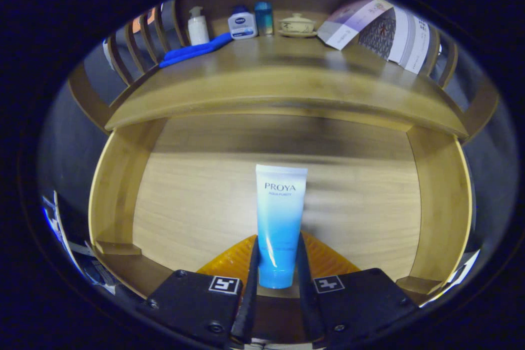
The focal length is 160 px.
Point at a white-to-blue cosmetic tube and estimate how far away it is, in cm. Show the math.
Location: (280, 214)
Edges: (257, 225), (300, 229)
Apparent size = √((300 - 257)² + (229 - 225)²) = 43 px
Physical size ≈ 3.5 cm
Distance = focal length · physical size / apparent size = 160 · 3.5 / 43 = 13.0 cm
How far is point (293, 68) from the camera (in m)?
0.137
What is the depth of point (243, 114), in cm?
25.2
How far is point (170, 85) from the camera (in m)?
0.149
